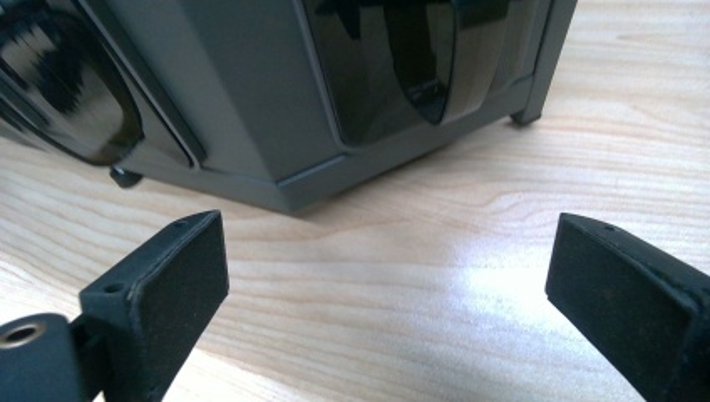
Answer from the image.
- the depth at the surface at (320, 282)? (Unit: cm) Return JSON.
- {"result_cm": 16.7}
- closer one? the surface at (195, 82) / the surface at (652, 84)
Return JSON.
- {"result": "surface at (195, 82)"}
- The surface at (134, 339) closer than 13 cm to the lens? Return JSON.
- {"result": true}
